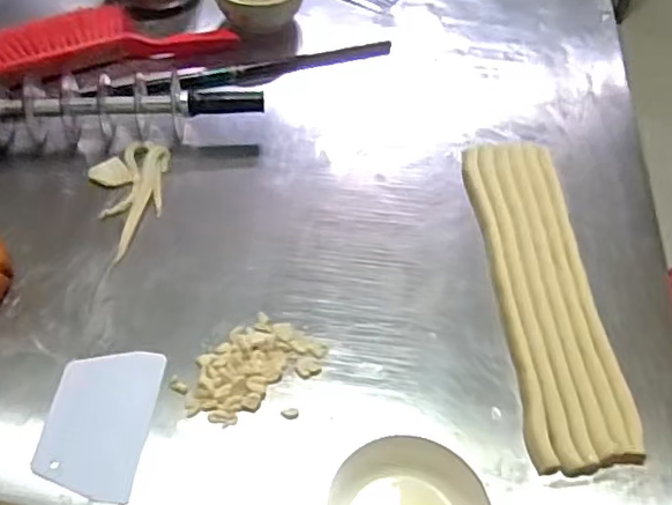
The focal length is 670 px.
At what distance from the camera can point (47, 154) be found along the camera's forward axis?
0.900 meters

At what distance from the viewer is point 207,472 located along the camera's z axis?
64.3cm

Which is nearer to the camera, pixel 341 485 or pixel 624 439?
pixel 341 485

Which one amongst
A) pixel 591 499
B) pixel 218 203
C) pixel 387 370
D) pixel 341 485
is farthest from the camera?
pixel 218 203

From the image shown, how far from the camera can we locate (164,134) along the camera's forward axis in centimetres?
94.1

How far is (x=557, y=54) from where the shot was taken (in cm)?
102.1

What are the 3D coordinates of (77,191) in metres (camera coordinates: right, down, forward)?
(-0.335, -0.079, 0.859)

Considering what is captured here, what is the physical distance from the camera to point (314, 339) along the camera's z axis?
0.730 m

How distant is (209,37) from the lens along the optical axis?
104.1 centimetres

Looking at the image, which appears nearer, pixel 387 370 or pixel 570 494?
pixel 570 494

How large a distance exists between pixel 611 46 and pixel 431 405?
2.176 ft

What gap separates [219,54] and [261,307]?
1.507 ft

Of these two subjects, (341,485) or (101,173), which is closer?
(341,485)

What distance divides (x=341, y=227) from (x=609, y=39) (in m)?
0.548

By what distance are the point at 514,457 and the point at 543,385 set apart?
0.258 ft

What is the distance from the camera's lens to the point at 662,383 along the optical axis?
705 millimetres

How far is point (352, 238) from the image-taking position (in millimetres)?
824

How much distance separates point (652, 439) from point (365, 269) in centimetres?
34.6

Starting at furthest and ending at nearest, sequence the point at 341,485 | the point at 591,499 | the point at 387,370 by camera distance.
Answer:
the point at 387,370, the point at 591,499, the point at 341,485

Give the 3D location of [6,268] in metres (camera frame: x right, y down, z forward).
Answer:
(-0.387, 0.019, 0.775)

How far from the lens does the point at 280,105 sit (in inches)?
37.65

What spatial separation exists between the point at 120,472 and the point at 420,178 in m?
0.504

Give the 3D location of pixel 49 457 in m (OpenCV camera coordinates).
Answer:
(-0.280, 0.199, 0.646)
